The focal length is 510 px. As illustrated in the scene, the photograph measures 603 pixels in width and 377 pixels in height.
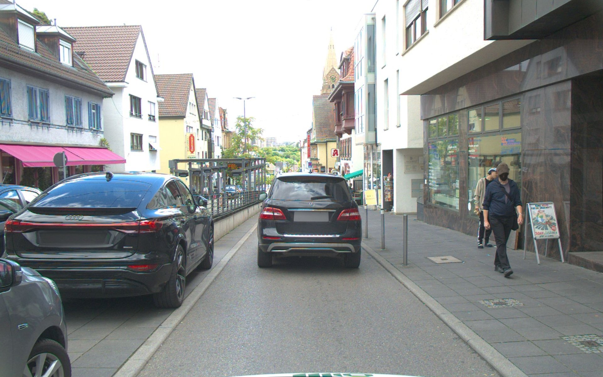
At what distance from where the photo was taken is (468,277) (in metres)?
8.02

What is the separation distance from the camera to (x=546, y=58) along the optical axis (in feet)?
30.9

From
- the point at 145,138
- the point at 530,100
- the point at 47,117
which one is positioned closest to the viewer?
the point at 530,100

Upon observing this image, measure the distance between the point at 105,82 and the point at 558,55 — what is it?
32.2m

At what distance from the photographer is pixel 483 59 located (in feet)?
37.7

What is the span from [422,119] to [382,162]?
8984 millimetres

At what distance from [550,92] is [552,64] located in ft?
1.72

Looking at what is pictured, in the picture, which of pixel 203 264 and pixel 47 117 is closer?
pixel 203 264

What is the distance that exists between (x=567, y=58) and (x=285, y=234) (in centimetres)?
562

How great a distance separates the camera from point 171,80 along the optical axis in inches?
2353

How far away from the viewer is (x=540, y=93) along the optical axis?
385 inches

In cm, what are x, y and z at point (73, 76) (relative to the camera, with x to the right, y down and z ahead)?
(-1271, -566, 2761)

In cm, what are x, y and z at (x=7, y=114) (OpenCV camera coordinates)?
(-1270, -289, 2155)

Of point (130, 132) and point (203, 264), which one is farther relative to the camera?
point (130, 132)

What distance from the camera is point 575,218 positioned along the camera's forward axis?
28.7ft

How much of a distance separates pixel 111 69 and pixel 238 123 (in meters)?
10.7

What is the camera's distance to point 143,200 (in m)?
5.58

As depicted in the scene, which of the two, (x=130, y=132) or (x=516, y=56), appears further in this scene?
(x=130, y=132)

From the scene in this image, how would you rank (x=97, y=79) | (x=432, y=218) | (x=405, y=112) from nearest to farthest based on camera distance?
(x=432, y=218)
(x=405, y=112)
(x=97, y=79)

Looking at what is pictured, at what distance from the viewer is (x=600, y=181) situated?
8744 mm

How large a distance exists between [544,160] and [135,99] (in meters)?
36.3

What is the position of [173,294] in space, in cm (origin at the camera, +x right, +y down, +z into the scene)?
(-157, 123, 599)

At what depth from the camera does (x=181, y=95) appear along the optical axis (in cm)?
5776
